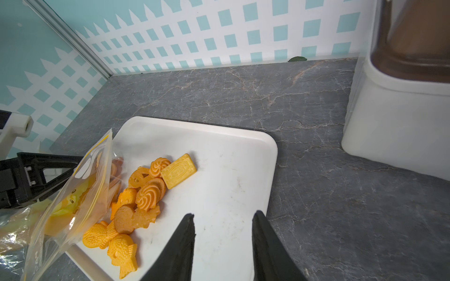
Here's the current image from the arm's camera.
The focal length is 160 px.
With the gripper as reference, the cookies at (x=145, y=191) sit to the left.
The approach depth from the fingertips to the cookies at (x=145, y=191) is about 5.1 in.
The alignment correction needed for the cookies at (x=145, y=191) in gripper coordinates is 4.9 in left and 4.1 in down.
